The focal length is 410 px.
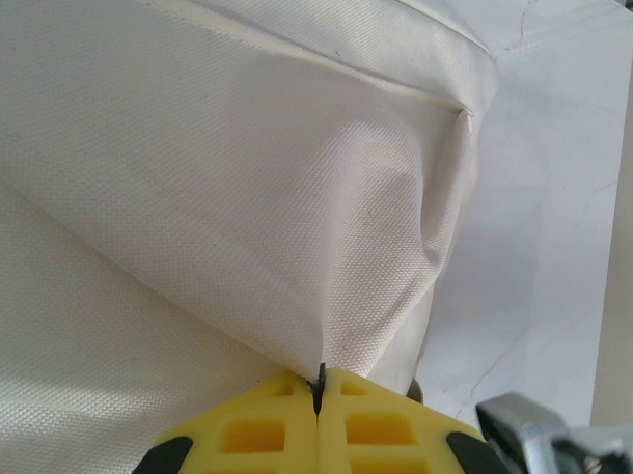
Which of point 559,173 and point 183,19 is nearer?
point 183,19

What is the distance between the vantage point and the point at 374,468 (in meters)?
0.06

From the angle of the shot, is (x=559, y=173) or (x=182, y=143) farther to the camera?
(x=559, y=173)

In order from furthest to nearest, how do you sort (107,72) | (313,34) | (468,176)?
(468,176) → (313,34) → (107,72)

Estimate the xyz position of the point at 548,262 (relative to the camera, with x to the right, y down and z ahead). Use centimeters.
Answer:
(25.3, 2.8, 44.3)

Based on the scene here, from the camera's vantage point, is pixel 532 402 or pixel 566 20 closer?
pixel 532 402

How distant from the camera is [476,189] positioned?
1.178 ft

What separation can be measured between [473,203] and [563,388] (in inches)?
11.97

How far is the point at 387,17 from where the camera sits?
282mm

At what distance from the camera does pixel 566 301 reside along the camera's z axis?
47.4 cm

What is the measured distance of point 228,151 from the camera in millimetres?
210

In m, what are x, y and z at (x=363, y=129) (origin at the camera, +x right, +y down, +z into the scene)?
(0.030, -0.070, 0.264)

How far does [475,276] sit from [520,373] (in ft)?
0.48

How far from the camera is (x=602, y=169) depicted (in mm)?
490

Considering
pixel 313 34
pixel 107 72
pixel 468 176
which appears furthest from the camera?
pixel 468 176

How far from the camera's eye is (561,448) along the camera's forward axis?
17.1 cm

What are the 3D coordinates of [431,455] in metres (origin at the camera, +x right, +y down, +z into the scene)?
(0.017, 0.033, 0.061)

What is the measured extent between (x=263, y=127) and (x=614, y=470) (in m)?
0.23

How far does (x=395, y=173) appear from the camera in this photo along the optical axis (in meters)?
0.28

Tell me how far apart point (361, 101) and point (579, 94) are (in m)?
0.32

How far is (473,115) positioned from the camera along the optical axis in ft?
1.12

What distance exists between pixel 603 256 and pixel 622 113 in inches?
7.07

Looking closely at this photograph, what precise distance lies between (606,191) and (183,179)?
0.52 m
